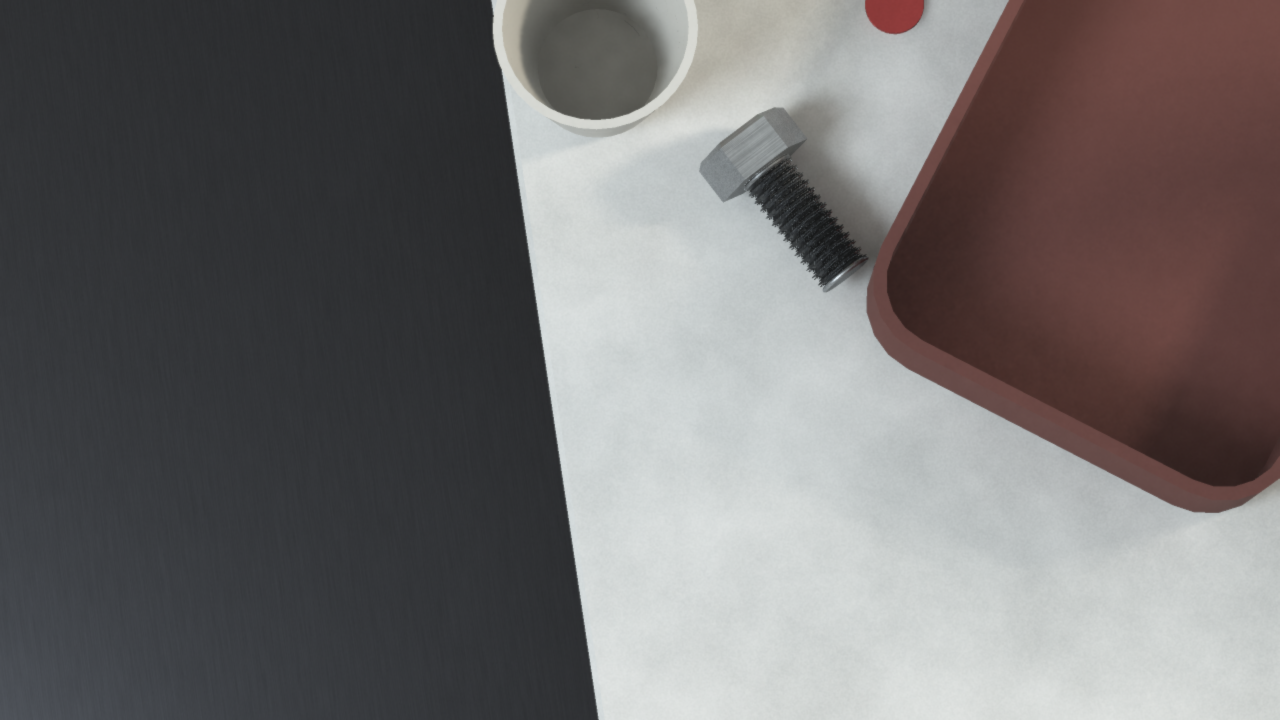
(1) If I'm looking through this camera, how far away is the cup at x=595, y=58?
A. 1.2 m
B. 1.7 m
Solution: B
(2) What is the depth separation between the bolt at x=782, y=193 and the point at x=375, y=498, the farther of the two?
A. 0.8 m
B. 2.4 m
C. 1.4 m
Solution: A
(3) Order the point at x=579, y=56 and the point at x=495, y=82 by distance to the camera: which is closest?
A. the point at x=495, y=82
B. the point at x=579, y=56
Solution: B
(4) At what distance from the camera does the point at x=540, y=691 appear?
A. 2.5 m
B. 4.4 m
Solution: A
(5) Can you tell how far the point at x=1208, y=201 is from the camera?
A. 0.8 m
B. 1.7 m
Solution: B
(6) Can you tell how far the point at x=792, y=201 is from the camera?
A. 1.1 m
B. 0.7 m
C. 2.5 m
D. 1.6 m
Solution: D
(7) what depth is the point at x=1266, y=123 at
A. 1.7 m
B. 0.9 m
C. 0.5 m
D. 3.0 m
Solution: A
